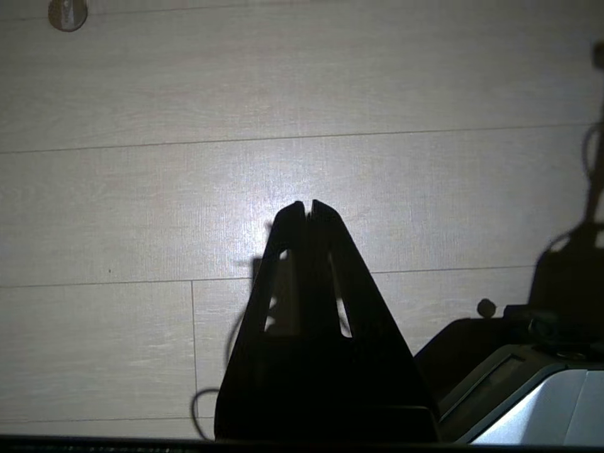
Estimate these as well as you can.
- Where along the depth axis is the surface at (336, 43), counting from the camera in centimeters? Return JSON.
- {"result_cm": 58.9}
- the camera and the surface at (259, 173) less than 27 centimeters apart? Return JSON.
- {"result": false}
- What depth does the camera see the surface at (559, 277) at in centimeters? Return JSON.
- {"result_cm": 60.2}
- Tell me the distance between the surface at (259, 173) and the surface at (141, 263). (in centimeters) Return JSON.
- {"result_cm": 21.4}
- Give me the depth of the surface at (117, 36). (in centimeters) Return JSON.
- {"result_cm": 57.5}
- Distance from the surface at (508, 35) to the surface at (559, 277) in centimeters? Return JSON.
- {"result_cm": 34.7}
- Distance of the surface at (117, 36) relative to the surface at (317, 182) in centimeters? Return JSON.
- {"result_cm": 35.8}
